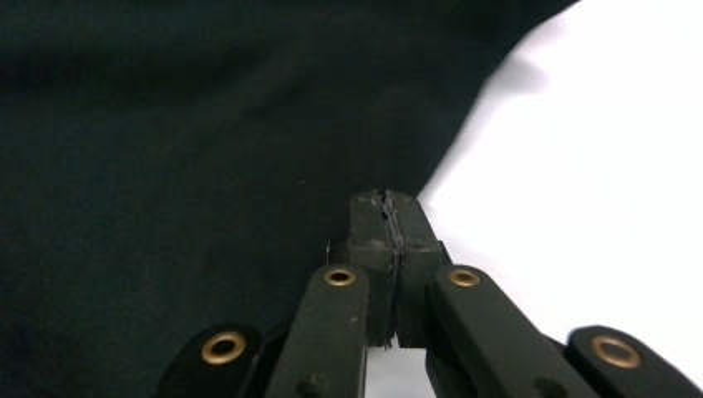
Camera-to-spot at pixel <72, 150> range? A rough figure will do.

~15cm

Find the depth of the spot at pixel <425, 116>. A rough figure will do.

~16cm

How far is it from the spot at pixel <179, 148> over to the spot at pixel <72, 150>? A rough figure will do.

~4cm

Ranking the spot at pixel <493, 299> and the spot at pixel <179, 148> by distance from the camera, which comes out farther?

the spot at pixel <179, 148>

When you look at this photo, can you tell me which of the two, the spot at pixel <148, 223> or the spot at pixel <347, 93>, is positioned farther away from the camera that took it?

the spot at pixel <347, 93>

What's the depth of the spot at pixel <249, 254> in this frame? A rough figure will do.

~13cm

How far apart are the spot at pixel <347, 93> and the spot at pixel <425, 116> in real space, point to point? A rough figure will do.

~4cm

Can you measure the spot at pixel <493, 299> to the spot at pixel <148, 223>? A rough figure will do.

~12cm

